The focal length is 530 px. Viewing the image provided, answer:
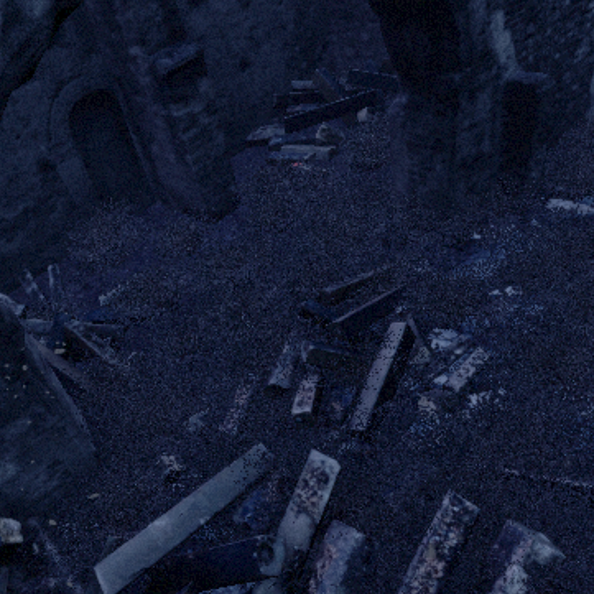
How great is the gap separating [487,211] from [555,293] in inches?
61.3

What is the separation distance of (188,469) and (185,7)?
21.7 ft

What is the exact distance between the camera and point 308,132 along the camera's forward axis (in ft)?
28.8

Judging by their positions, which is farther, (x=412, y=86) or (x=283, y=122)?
(x=283, y=122)

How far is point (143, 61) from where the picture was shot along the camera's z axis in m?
6.16

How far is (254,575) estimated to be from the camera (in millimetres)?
2911

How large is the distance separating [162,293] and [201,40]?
14.2ft

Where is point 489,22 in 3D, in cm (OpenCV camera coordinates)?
(165, -243, 500)

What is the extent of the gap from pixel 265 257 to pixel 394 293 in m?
1.59

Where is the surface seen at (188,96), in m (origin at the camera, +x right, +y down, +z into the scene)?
(-1.37, -2.47, 6.35)

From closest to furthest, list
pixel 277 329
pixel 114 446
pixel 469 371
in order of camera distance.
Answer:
1. pixel 114 446
2. pixel 469 371
3. pixel 277 329

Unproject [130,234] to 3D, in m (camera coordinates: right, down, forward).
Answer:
(-2.30, -0.85, 6.93)

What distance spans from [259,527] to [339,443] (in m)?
0.97

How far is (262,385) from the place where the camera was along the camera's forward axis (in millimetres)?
4520

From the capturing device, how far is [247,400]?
4.28 metres

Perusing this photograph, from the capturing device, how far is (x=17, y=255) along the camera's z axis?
6.86 meters

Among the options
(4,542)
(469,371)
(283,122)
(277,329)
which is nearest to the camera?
(4,542)

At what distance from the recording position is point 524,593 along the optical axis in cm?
310

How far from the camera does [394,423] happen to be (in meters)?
4.29

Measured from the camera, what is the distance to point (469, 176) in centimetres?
582

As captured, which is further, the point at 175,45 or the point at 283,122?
the point at 283,122

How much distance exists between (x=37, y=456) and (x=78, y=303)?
319 cm

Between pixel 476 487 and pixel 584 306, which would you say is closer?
pixel 476 487
